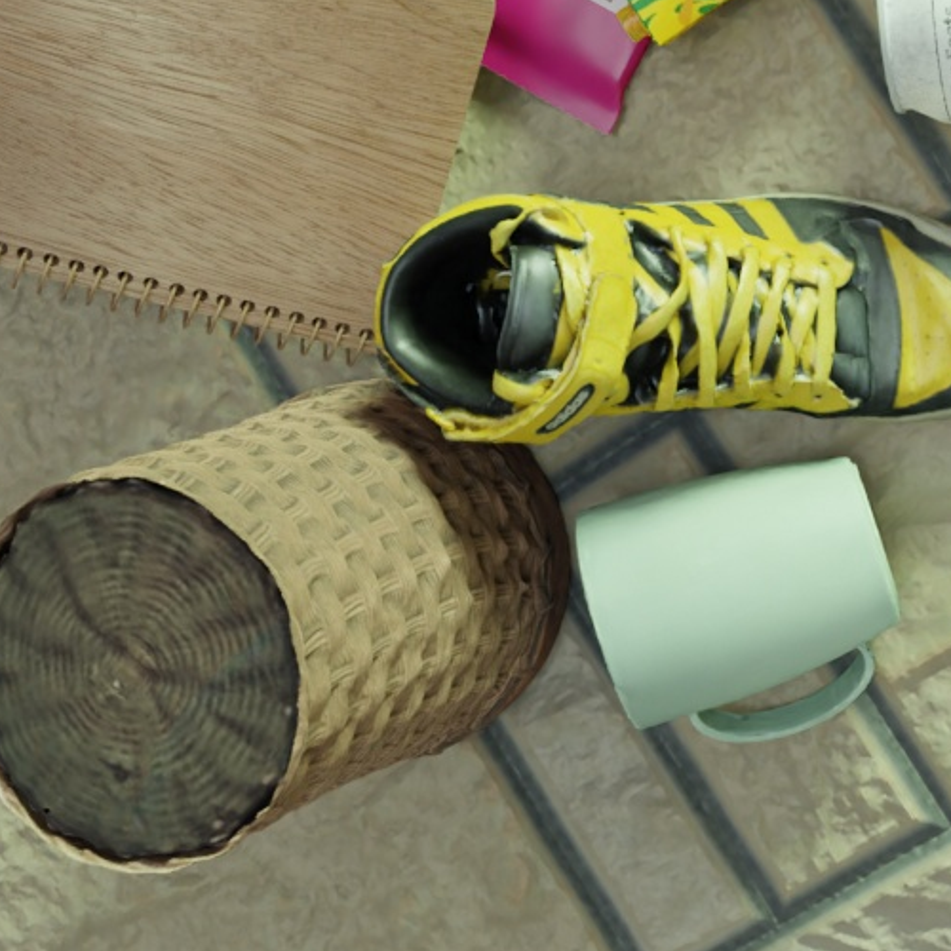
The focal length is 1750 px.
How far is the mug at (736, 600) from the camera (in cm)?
64.3
